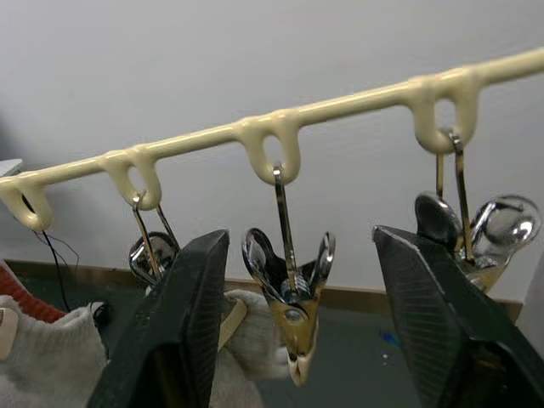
depth of the point at 434,246
A: 0.025 m
B: 0.045 m
C: 0.079 m
D: 0.014 m
C: 0.079 m
What depth does the camera see the point at 220,275 at?
A: 0.140 m
B: 0.090 m
B: 0.090 m
Depth of the point at 440,86 from the viewer?
A: 0.177 m
B: 0.095 m
C: 0.611 m
D: 0.329 m
B: 0.095 m
If you stretched a string from the point at 415,100 straight to the point at 406,90, how long would it be?
0.004 m
